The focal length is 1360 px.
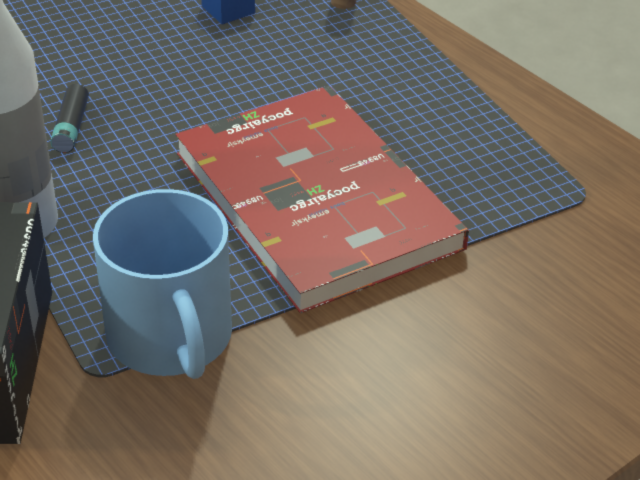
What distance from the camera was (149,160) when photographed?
3.360 ft

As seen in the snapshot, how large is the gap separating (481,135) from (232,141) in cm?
19.5

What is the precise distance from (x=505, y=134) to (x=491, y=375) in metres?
0.253

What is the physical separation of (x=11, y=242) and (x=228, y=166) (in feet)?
0.677

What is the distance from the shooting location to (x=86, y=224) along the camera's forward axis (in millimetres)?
969

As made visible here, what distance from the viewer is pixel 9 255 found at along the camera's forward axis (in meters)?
0.824

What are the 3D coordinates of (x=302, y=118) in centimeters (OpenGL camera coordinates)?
(-1.3, 9.3, -103.4)

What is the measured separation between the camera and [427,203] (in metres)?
0.962

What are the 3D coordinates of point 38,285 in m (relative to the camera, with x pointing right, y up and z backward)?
(-0.180, -0.029, -0.867)

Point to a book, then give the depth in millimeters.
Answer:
(319, 197), 965 millimeters

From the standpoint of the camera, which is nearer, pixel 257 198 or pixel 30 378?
pixel 30 378

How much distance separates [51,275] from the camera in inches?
36.57

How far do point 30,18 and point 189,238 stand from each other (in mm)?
375

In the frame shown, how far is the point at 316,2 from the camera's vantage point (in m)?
1.193

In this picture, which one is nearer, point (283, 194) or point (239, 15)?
point (283, 194)

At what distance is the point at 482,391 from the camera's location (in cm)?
85.9

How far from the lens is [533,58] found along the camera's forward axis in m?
2.708

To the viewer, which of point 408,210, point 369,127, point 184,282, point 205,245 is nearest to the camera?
point 184,282
